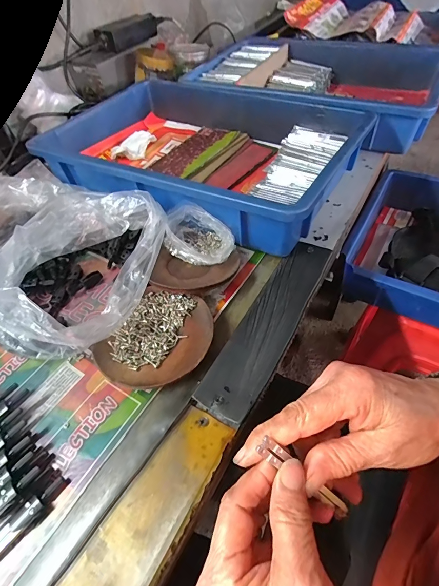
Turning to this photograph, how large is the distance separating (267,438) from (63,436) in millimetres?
184

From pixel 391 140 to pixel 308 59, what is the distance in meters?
0.360

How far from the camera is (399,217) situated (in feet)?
2.029

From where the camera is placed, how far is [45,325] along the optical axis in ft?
0.897

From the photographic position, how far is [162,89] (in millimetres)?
606

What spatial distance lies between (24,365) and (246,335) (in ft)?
0.729

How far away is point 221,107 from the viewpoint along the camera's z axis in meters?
0.577

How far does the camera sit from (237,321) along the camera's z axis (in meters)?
0.335

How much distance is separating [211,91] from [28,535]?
24.99 inches

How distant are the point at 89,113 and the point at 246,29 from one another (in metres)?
0.662

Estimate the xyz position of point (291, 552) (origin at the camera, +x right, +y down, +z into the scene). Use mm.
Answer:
(36, 128, 159)

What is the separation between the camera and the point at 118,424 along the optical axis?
27.4cm

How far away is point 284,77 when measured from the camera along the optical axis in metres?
0.669

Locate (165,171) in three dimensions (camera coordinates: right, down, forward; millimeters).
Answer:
(-83, -188, 498)

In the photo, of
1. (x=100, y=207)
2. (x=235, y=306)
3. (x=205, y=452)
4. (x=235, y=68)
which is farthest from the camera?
(x=235, y=68)

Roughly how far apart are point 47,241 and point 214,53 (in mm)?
848

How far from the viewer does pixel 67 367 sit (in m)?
0.315

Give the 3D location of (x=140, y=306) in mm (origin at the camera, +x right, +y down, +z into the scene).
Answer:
(-84, 14, 341)

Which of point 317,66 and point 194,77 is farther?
point 317,66

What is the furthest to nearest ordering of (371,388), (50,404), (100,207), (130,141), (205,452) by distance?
(130,141)
(100,207)
(50,404)
(205,452)
(371,388)

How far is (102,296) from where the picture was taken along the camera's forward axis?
1.219 feet

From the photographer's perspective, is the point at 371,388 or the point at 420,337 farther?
the point at 420,337

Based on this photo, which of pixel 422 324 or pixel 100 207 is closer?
pixel 100 207
